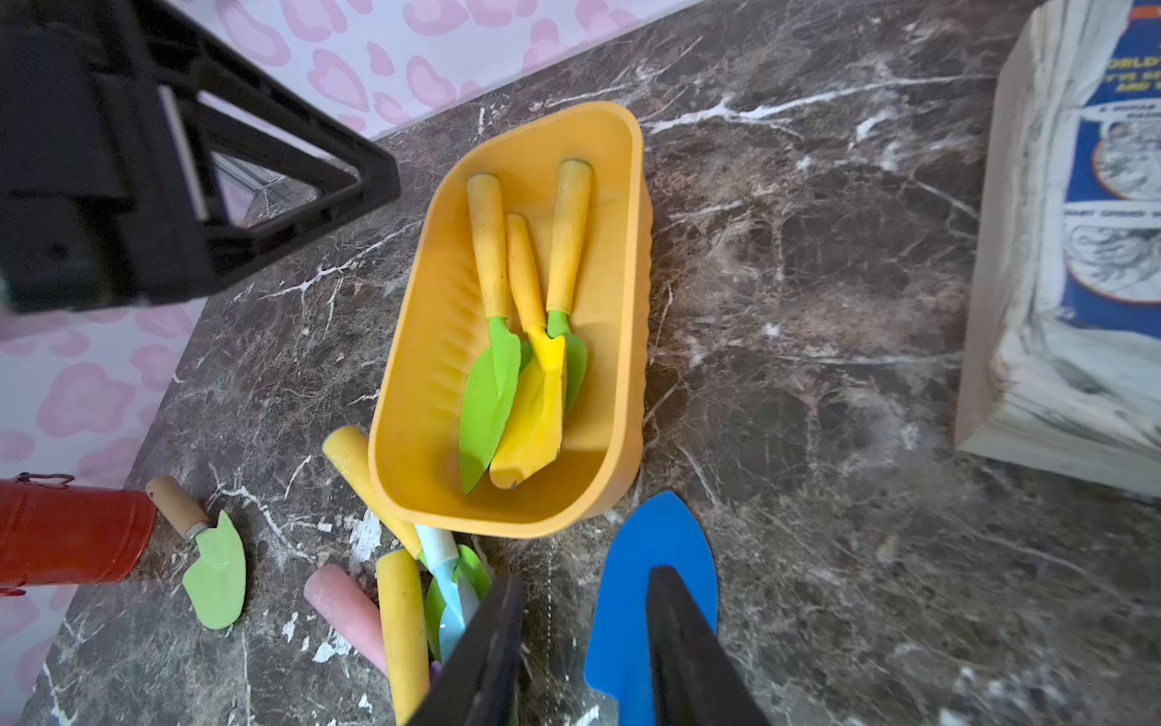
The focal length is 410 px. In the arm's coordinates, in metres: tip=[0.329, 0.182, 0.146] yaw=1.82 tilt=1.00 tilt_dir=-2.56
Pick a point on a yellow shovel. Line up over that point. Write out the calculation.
Yellow shovel: pixel (530, 442)
Where the gripper would land: (697, 588)
Gap right in the picture ≈ -0.081 m
Gap up in the picture ≈ 0.070 m
Picture right, in the arm's axes = (cos(yaw), sin(yaw)) = (cos(1.82), sin(1.82)) = (-0.247, 0.969)
Picture up, in the arm's axes = (-sin(yaw), cos(yaw)) = (-0.969, -0.247)
Move = gap right × picture right + gap up × picture up = -0.081 × (-0.247, 0.969) + 0.070 × (-0.969, -0.247) = (-0.048, -0.096) m
Target = tip + move = (0.329, 0.182) + (-0.048, -0.096) = (0.281, 0.086) m
Length of the move = √((-0.048)² + (-0.096)²) = 0.107 m
Lined up already (within 0.02 m)? 0.107 ≥ 0.02, so no
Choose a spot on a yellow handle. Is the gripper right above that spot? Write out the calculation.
Yellow handle: pixel (574, 177)
Where the gripper would land: (697, 588)
Gap right in the picture ≈ -0.045 m
Gap up in the picture ≈ 0.236 m
Picture right, in the arm's axes = (cos(yaw), sin(yaw)) = (cos(1.82), sin(1.82)) = (-0.247, 0.969)
Picture up, in the arm's axes = (-sin(yaw), cos(yaw)) = (-0.969, -0.247)
Move = gap right × picture right + gap up × picture up = -0.045 × (-0.247, 0.969) + 0.236 × (-0.969, -0.247) = (-0.218, -0.102) m
Target = tip + move = (0.329, 0.182) + (-0.218, -0.102) = (0.111, 0.080) m
Length of the move = √((-0.218)² + (-0.102)²) = 0.241 m
Lined up (within 0.02 m)? 0.241 ≥ 0.02, so no
